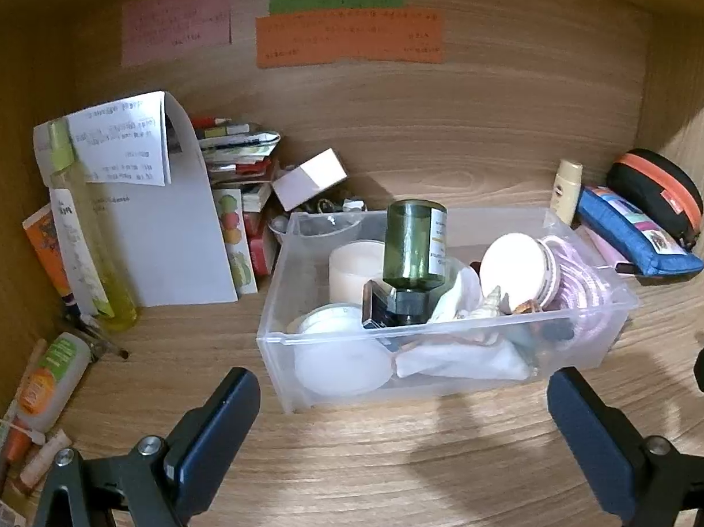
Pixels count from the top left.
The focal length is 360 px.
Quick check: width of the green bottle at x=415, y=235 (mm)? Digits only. 38
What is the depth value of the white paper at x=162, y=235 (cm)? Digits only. 27.7
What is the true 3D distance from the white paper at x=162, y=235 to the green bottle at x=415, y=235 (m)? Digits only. 0.242
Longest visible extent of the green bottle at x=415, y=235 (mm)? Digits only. 57
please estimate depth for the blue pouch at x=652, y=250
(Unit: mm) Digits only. 317
